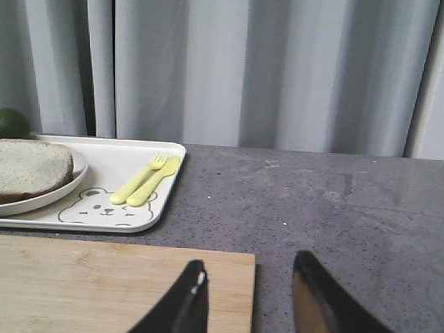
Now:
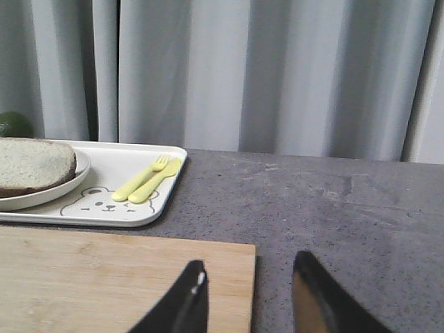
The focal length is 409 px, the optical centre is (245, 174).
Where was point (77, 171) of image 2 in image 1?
[75, 172]
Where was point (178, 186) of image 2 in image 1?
[177, 186]
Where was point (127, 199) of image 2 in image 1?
[125, 202]
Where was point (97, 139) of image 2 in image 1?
[94, 134]
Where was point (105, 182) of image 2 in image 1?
[103, 183]
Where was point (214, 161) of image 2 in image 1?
[213, 158]
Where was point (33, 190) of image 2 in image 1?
[30, 195]
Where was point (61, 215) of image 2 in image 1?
[58, 220]
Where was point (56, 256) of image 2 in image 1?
[54, 268]
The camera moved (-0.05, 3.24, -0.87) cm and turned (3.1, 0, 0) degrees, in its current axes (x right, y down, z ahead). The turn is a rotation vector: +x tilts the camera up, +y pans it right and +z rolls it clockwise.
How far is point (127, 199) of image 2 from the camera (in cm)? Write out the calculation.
Same point in image 1: (125, 202)
Lens distortion: small
Corrected for the turn = (125, 202) rotated by (-3.1, 0, 0) degrees = (124, 224)
Disparity in y = 224 - 199 = 25 px
Pixels from centre = 224 - 174 = 50 px
Depth = (focal length · move down - pixels from centre · move ahead) / disparity = (409 · 3.24 - 50 · (-0.87)) / 25 = (1325.16 - (-43.5)) / 25 = 1368.66 / 25 = 54.7 cm
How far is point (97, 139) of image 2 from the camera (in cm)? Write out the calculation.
Same point in image 1: (94, 134)
Lens distortion: small
Corrected for the turn = (94, 134) rotated by (-3.1, 0, 0) degrees = (95, 156)
Disparity in y = 156 - 139 = 17 px
Pixels from centre = 156 - 174 = -18 px
Depth = (focal length · move down - pixels from centre · move ahead) / disparity = (409 · 3.24 - (-18) · (-0.87)) / 17 = (1325.16 - 15.66) / 17 = 1309.5 / 17 = 77.0 cm
